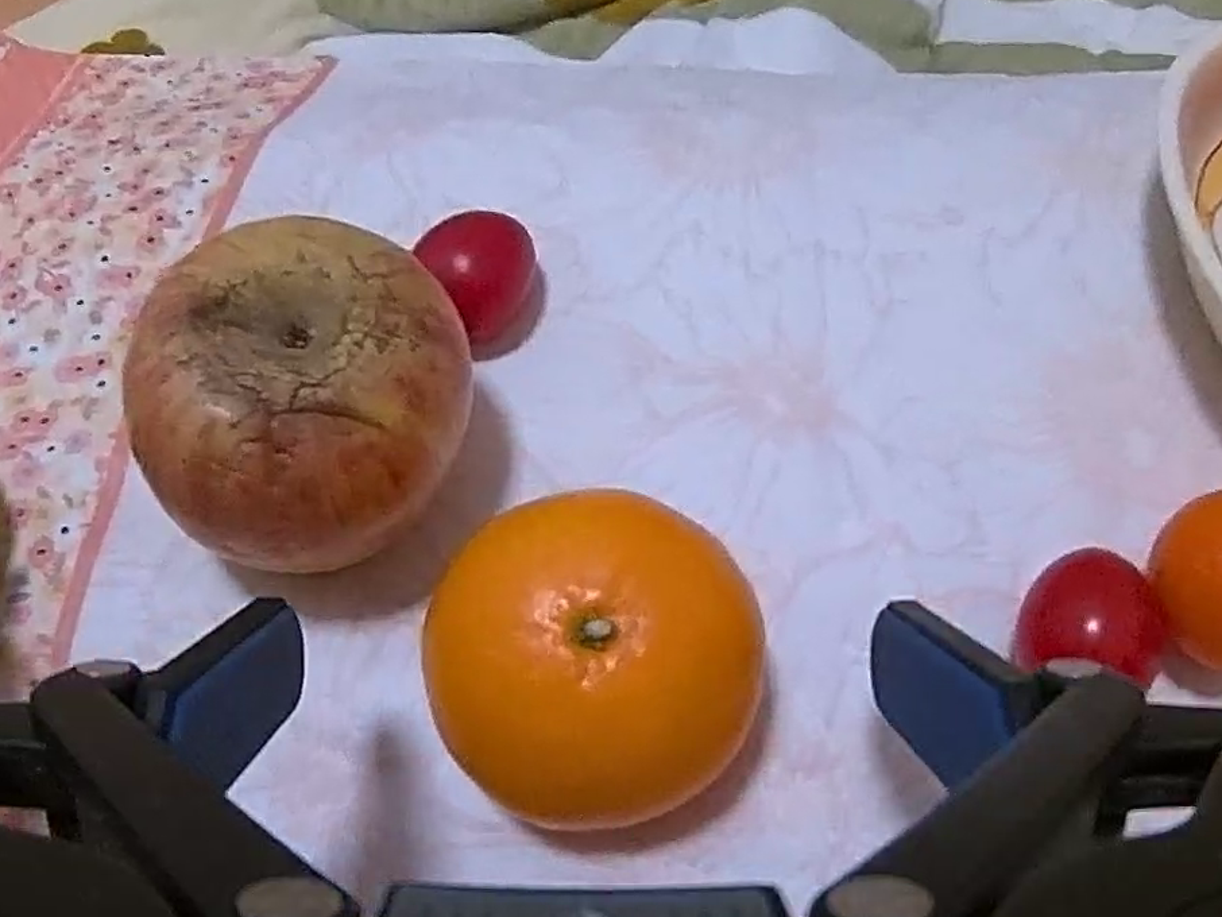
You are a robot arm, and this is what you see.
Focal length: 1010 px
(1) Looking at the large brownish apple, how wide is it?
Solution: 68mm
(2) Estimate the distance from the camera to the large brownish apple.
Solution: 172mm
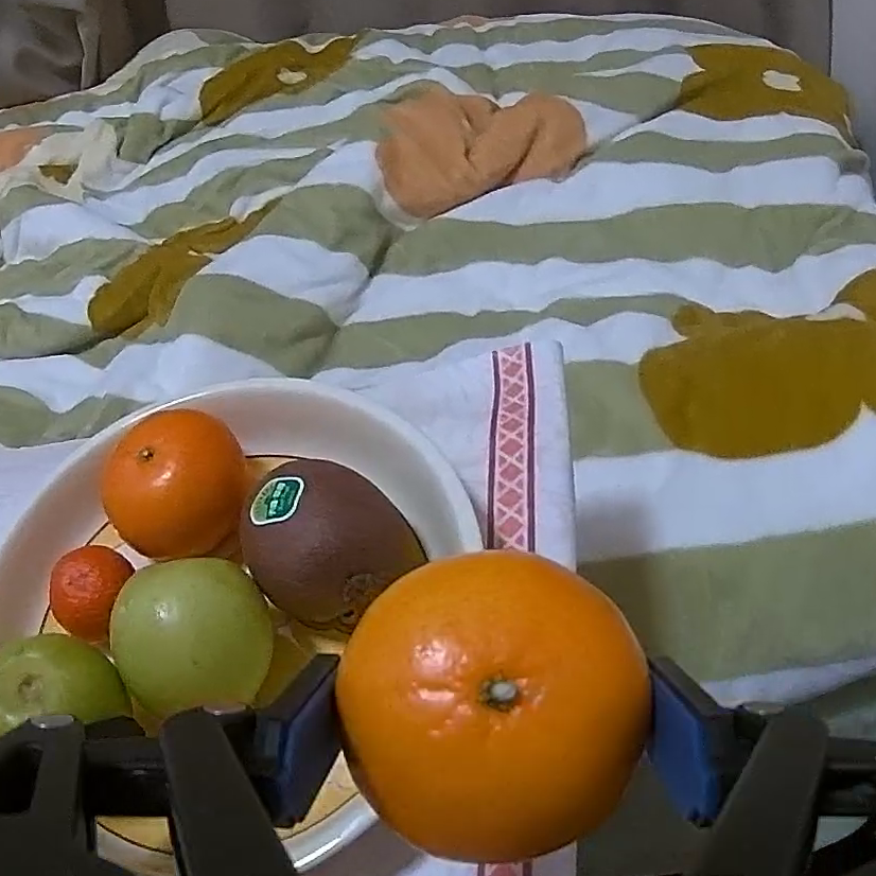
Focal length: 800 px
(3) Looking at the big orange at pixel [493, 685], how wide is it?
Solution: 49mm
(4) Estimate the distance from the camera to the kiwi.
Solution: 245mm
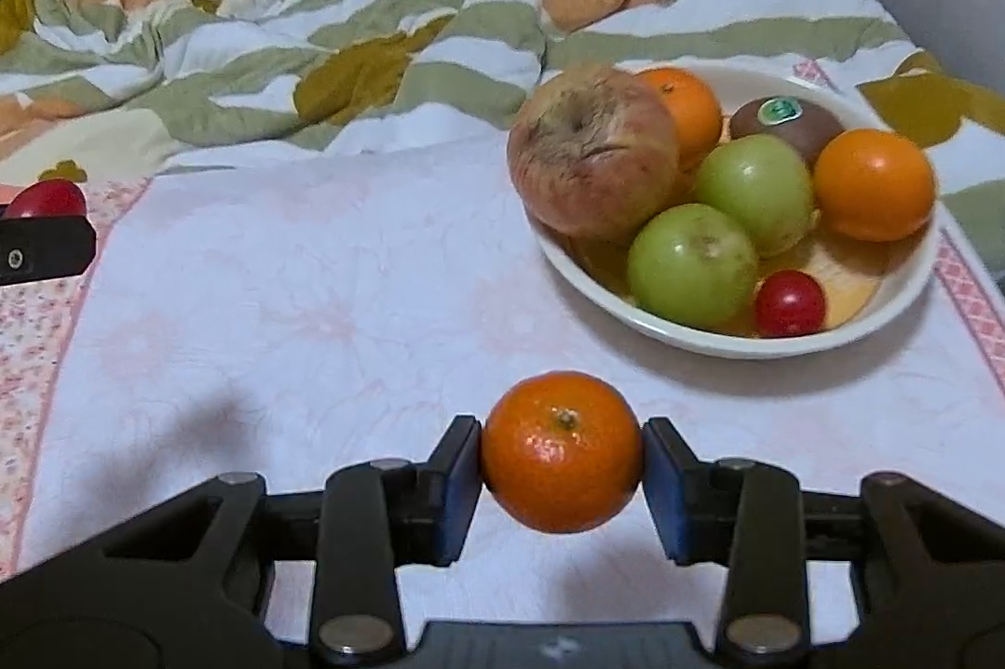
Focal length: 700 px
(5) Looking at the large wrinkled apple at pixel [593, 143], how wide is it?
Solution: 68mm
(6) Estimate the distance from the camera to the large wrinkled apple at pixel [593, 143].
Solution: 259mm
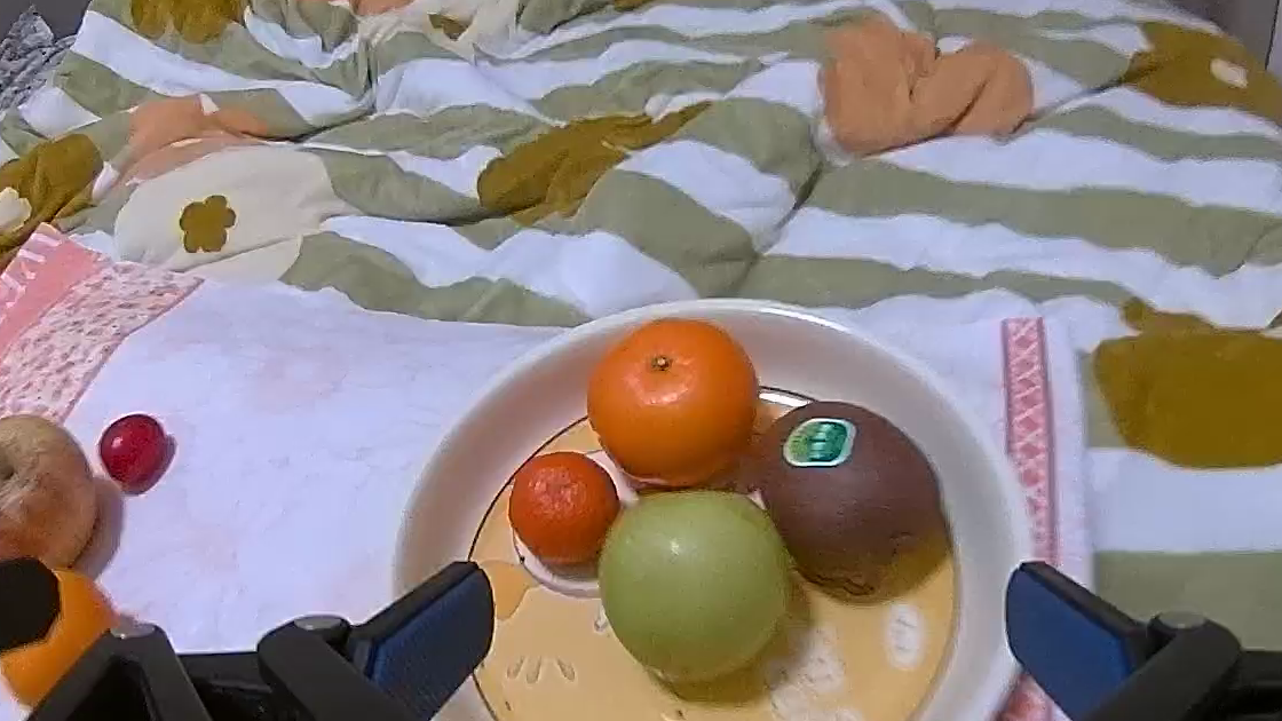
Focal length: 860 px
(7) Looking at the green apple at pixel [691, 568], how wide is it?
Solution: 53mm
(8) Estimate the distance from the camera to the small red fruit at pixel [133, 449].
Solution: 308mm
